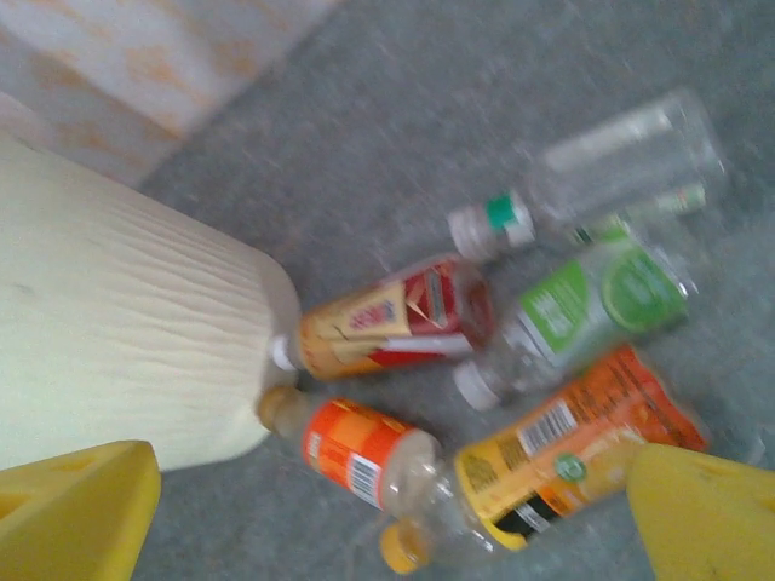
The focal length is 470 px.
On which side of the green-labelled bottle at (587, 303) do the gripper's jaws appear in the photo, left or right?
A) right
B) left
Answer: B) left
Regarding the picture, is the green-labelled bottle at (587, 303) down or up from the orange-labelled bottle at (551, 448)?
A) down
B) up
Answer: B) up
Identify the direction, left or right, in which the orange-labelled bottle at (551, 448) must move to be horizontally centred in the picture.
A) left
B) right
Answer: A) left
